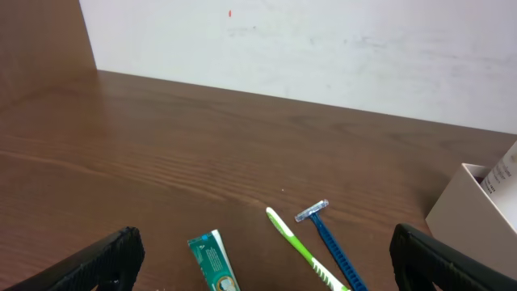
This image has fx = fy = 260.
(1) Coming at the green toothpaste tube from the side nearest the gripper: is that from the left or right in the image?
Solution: right
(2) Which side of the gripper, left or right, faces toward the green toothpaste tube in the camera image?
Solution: left
